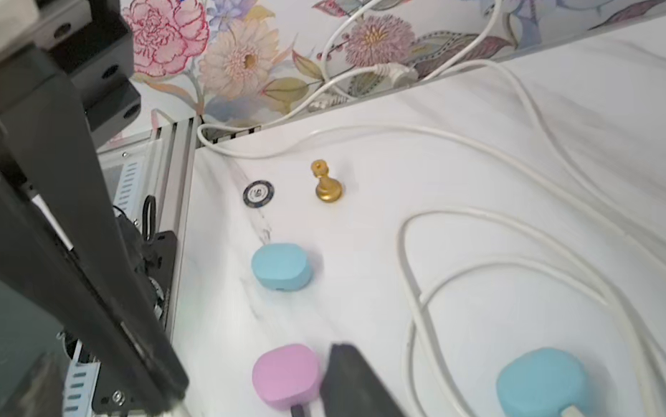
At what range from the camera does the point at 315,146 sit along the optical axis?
649mm

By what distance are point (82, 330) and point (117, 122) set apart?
67mm

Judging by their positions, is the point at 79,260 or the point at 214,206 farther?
the point at 214,206

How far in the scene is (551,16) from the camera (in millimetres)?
717

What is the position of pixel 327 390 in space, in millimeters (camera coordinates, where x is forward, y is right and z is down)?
(108, -3, 33)

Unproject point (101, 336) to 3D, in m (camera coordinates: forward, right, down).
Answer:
(0.110, -0.054, 0.029)

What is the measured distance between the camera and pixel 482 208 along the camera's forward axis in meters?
0.54

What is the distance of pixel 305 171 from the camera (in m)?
0.63

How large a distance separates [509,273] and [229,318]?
25.9cm

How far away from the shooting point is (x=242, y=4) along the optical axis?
635 mm

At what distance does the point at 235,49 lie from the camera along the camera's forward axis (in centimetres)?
68.6

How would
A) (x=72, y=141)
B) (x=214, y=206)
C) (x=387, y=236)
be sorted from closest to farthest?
(x=72, y=141) → (x=387, y=236) → (x=214, y=206)

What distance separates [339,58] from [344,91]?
4.9cm

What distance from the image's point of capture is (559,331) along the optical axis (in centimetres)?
46.4

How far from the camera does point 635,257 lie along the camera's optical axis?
49.0 cm

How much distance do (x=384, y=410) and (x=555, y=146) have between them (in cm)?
52.4

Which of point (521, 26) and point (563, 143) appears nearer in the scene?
point (563, 143)

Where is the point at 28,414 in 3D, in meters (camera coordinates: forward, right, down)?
(0.071, -0.047, 0.031)

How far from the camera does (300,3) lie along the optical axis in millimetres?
646

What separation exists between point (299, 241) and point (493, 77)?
30.3 centimetres

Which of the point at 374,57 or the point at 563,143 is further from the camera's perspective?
the point at 374,57

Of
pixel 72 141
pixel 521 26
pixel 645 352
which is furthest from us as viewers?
pixel 521 26

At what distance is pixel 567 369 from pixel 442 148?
249mm
